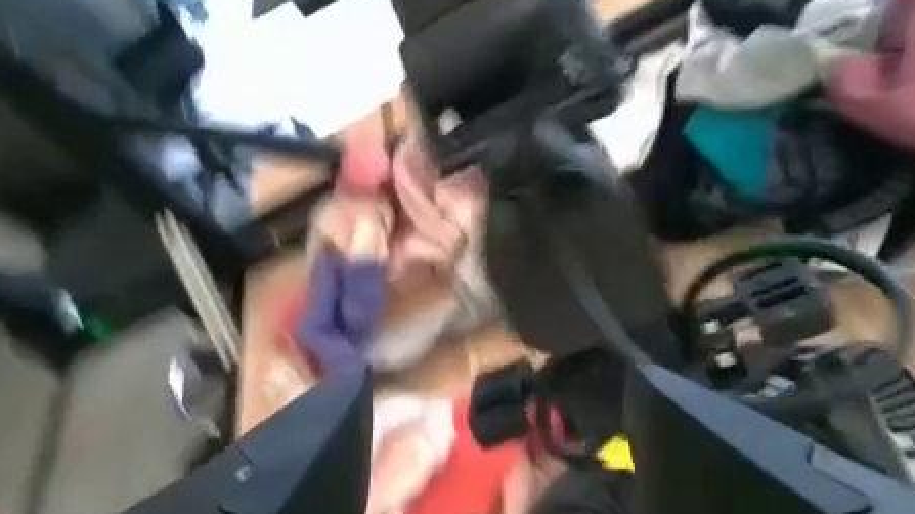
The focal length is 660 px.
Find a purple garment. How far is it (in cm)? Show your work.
Position in the image: (349, 283)
Edges: (306, 307), (379, 325)
Span in pixels = sqrt((379 - 306)^2 + (325 - 307)^2) = 75 px
Actual span ≈ 6.5 cm
Distance from the camera = focal length * actual span / span in pixels = 660 * 6.5 / 75 = 57.2 cm
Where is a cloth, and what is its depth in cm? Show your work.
Position in the image: (739, 72)
Edges: (683, 64), (876, 27)
Span in pixels = sqrt((876 - 683)^2 + (64 - 27)^2) = 197 px
Actual span ≈ 13.2 cm
Distance from the camera = focal length * actual span / span in pixels = 660 * 13.2 / 197 = 44.2 cm
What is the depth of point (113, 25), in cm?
221.4
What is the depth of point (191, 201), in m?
0.647
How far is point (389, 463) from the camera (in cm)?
44.7
